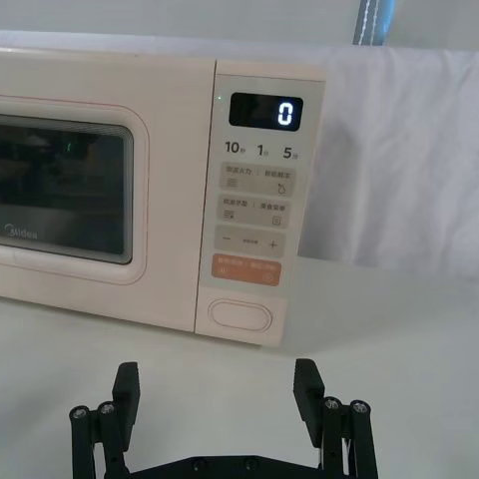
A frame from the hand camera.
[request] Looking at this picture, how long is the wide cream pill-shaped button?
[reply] 5.7 cm
